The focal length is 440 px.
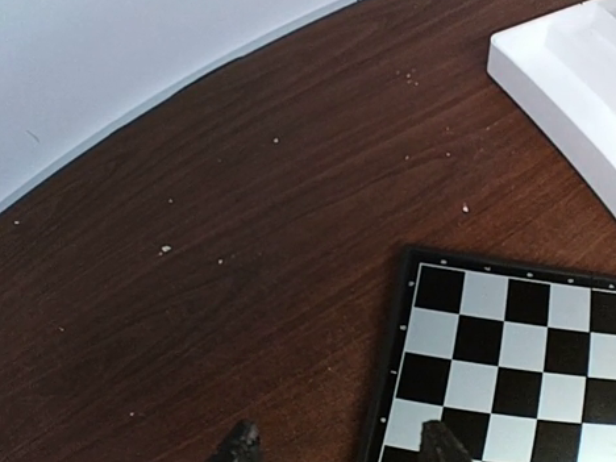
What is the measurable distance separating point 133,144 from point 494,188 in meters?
0.356

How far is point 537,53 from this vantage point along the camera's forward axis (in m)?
0.386

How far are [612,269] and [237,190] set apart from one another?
320 mm

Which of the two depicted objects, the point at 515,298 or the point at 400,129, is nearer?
the point at 515,298

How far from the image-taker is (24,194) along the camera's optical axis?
45.1 cm

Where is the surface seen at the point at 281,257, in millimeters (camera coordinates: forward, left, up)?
(348, 21, -21)

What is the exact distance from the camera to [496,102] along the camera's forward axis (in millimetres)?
374

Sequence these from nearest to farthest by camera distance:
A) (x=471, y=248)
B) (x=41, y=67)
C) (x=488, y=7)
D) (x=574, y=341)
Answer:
(x=574, y=341) < (x=471, y=248) < (x=41, y=67) < (x=488, y=7)

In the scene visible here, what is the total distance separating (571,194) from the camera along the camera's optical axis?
0.320 m

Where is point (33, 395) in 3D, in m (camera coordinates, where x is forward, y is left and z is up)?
(0.335, 0.251, -0.151)

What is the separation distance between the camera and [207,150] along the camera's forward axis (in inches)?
16.27

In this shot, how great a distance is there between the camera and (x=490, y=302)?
11.14 inches

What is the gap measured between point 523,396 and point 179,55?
18.32 inches

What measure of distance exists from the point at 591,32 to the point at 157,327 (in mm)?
531

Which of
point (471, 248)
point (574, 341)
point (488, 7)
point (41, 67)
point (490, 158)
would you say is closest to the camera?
point (574, 341)

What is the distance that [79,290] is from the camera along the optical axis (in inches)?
14.69

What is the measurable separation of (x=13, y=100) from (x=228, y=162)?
252 millimetres

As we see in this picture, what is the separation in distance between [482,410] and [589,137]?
0.727ft

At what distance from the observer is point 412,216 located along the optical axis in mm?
341

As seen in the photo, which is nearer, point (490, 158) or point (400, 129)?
point (490, 158)

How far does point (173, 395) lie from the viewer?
314mm

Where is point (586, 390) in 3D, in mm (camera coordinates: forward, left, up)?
(240, -182, -108)

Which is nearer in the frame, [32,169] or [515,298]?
[515,298]
